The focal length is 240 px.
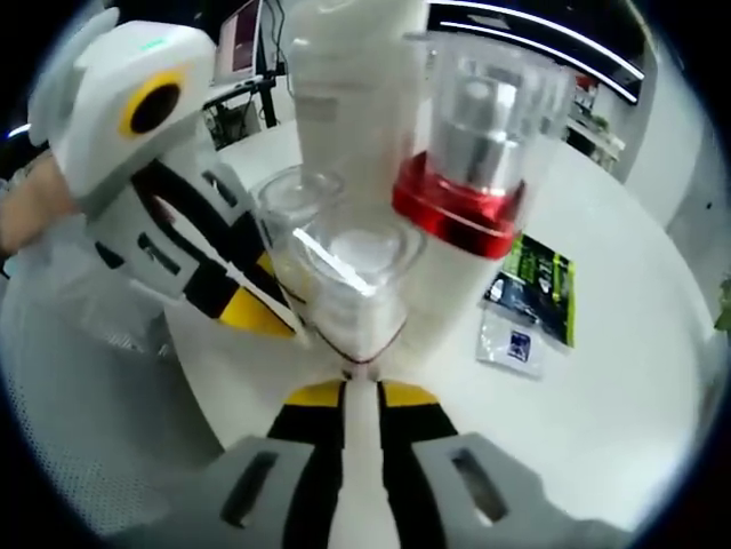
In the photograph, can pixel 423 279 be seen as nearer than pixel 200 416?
Yes

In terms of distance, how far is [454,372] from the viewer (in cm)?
14.8

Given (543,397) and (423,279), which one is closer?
(423,279)

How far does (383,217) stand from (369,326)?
32mm

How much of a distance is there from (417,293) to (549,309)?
0.18 meters

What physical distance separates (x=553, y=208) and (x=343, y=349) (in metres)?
0.37

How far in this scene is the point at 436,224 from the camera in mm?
57

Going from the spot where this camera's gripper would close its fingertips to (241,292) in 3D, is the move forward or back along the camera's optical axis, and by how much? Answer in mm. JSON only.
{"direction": "back", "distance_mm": 20}

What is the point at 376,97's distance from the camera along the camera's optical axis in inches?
2.11

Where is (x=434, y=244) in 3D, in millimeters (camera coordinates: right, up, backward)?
(19, 8, -61)

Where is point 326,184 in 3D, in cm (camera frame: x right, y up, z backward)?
(-1.2, 2.8, -7.1)

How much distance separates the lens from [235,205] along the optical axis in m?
0.11

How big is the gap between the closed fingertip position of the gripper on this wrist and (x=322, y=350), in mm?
51

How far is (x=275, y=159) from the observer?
342 millimetres

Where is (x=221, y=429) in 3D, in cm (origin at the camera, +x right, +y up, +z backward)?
(-9.9, -10.9, -11.9)

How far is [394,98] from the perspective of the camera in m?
0.05

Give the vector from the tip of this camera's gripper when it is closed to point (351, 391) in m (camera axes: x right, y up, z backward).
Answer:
(-0.019, -0.022, -0.015)

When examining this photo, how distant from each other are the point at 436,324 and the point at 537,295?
0.16 meters

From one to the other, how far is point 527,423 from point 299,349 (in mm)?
176

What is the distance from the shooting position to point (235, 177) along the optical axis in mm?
115

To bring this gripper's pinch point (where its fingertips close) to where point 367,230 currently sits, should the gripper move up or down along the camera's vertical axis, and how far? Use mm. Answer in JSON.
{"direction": "up", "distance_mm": 67}

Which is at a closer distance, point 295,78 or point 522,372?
point 295,78

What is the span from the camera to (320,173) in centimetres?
7.7

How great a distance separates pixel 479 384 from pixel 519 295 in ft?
0.29

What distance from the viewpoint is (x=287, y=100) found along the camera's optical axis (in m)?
1.50
